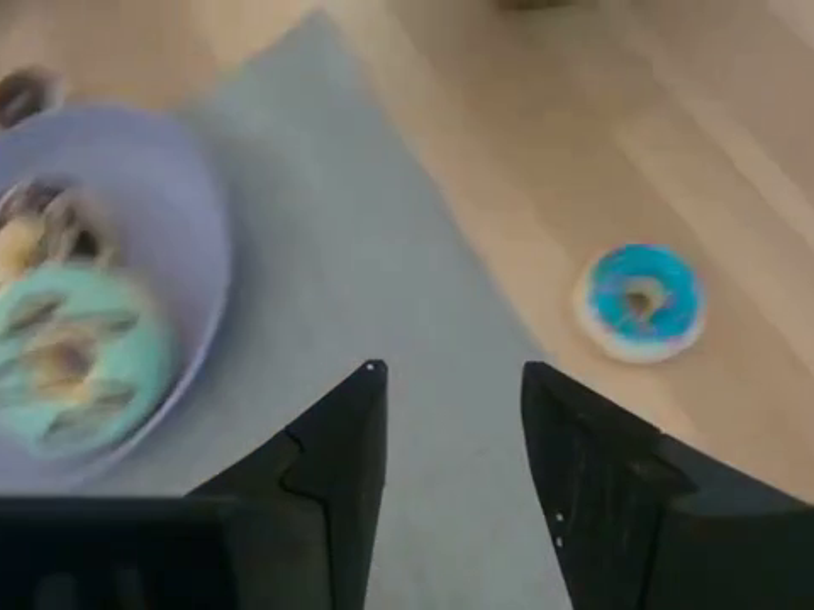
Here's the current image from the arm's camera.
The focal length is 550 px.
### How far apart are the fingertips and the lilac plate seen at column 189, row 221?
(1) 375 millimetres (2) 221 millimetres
2

